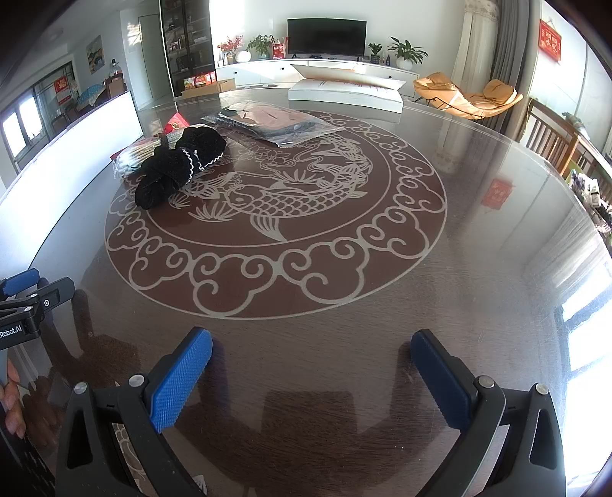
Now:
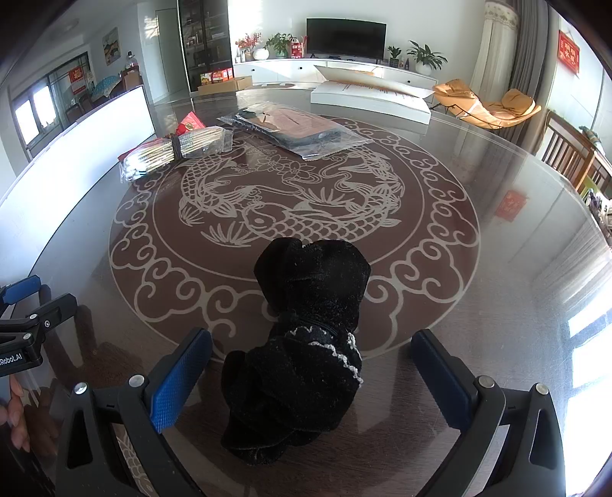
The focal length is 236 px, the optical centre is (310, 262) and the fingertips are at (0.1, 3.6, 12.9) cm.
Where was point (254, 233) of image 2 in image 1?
[235, 209]
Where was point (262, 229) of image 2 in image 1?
[242, 206]
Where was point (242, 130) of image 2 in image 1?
[224, 127]
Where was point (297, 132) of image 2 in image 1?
[274, 125]
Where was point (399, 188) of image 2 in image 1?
[367, 167]
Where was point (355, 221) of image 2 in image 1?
[324, 194]
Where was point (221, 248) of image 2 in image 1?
[206, 223]
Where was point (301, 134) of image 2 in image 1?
[278, 126]
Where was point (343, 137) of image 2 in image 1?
[316, 127]
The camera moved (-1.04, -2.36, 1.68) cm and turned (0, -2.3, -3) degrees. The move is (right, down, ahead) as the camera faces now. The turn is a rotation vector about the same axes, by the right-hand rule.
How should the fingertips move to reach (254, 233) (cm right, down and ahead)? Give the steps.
Match in image 1: (235, 209)
Lens distortion: too large to triangulate
Estimated depth ≈ 15.8 cm
Right of the camera = (x - centre x) × depth / focal length = (254 - 310) × 15.8 / 236 = -3.7 cm
Down from the camera = (y - centre y) × depth / focal length = (233 - 262) × 15.8 / 236 = -1.9 cm
Offset = (right, down, depth) - fingertips = (-3.7, -1.9, 15.8) - (0.1, 3.6, 12.9) = (-3.8, -5.5, 2.9) cm
Between the fingers? no
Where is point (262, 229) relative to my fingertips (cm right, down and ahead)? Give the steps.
Match in image 1: (242, 206)
Lens distortion: too large to triangulate
Estimated depth ≈ 16.0 cm
Right of the camera = (x - centre x) × depth / focal length = (262 - 310) × 16.0 / 236 = -3.3 cm
Down from the camera = (y - centre y) × depth / focal length = (229 - 262) × 16.0 / 236 = -2.2 cm
Offset = (right, down, depth) - fingertips = (-3.3, -2.2, 16.0) - (0.1, 3.6, 12.9) = (-3.4, -5.8, 3.1) cm
Between the fingers? no
